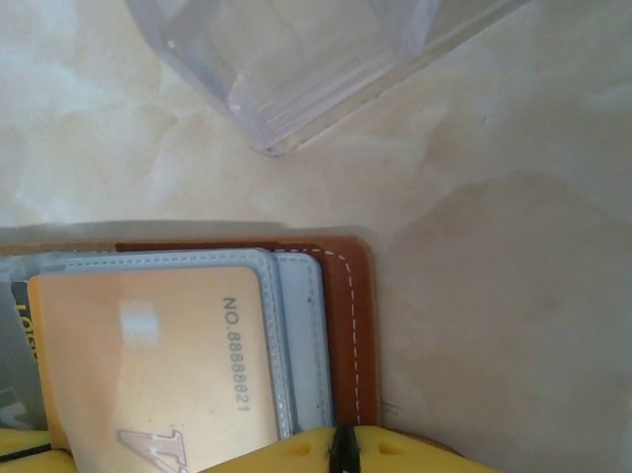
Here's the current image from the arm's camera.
In the wrist-mounted camera's frame, is an up or a down shift needed to point at the gold card at [150, 364]?
Move the hand up.
Looking down the gripper's axis, how far ahead of the tips is the gold card at [150, 364]?
Approximately 1.0 cm.
By how much, and which way, is the gold card at [150, 364] off to the side of the gripper?
4.2 cm left.
